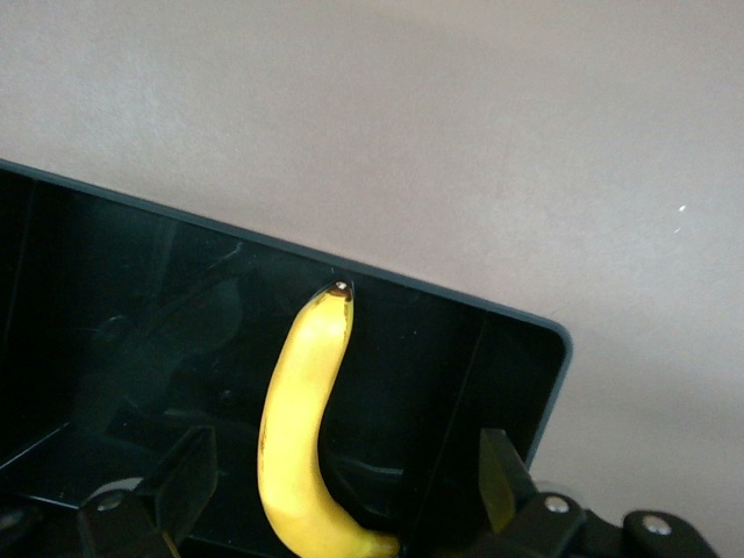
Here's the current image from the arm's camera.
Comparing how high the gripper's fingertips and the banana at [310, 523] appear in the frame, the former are higher.
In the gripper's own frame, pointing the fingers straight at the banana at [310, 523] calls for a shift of 3 cm to the left and 9 cm down.
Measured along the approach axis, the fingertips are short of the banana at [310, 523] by 10 cm.
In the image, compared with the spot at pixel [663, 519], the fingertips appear higher.
